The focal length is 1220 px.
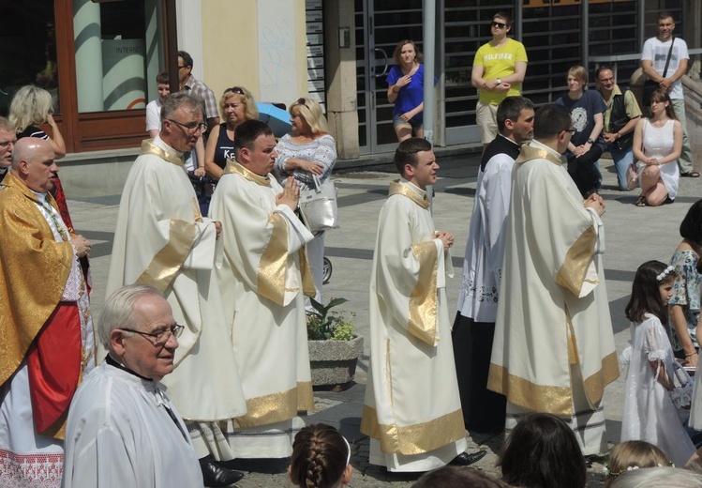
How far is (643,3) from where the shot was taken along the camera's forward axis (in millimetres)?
24953

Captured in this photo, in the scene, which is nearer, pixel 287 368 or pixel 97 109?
pixel 287 368

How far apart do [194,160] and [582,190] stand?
5.74m

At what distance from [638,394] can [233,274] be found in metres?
2.17

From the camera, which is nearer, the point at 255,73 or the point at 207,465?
the point at 207,465

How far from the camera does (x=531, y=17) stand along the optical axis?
73.6ft

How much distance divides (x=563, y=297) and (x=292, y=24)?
38.6 ft

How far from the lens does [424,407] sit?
20.2ft

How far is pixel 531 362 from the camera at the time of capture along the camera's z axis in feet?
20.9

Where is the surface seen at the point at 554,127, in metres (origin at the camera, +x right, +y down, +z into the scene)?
(1.06, -0.61, 6.38)

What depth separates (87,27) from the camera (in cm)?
1571

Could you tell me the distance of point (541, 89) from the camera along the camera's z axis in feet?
74.6

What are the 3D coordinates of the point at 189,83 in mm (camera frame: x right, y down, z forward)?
(-1491, -1478, 11312)

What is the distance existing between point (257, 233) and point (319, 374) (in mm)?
1635

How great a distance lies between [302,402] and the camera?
6484mm

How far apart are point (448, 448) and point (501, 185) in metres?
1.56

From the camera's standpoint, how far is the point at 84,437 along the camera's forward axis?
138 inches

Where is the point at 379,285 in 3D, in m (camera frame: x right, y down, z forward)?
(0.14, 0.21, 6.21)

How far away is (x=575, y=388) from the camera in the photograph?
6465mm

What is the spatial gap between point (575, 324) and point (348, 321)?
7.07 ft
